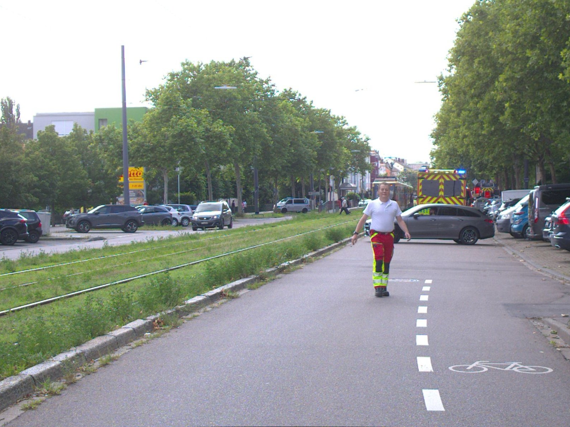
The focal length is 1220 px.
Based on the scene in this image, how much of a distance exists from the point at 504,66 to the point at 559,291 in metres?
27.3

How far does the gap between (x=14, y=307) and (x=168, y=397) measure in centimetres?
859

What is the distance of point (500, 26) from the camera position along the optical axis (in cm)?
4493

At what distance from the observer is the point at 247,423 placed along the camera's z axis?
8001 millimetres

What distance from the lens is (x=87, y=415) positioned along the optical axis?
8.30 metres

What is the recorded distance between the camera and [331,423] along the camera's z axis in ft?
26.6

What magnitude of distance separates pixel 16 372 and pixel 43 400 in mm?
576

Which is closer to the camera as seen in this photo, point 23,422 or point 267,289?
point 23,422

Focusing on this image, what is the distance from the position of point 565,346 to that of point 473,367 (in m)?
2.04

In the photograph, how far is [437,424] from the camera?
806 cm

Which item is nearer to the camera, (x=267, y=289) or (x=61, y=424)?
(x=61, y=424)

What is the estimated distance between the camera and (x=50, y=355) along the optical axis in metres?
10.3

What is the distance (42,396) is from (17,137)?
62399 millimetres

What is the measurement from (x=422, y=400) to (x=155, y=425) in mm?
2165

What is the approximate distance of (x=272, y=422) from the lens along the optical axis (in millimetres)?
8037

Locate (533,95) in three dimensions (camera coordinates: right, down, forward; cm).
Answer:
(909, -428, 4472)

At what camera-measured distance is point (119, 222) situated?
221 ft

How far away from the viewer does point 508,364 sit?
36.6 ft

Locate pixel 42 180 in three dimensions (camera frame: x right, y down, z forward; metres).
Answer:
(-14.29, -1.94, 71.81)

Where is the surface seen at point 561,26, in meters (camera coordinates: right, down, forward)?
(7.61, -5.10, 33.50)

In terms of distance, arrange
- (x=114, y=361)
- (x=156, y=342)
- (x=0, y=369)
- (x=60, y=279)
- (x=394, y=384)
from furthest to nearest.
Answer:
(x=60, y=279)
(x=156, y=342)
(x=114, y=361)
(x=394, y=384)
(x=0, y=369)

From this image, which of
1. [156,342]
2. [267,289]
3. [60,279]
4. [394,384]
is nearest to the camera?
[394,384]

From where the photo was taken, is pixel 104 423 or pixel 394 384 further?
pixel 394 384
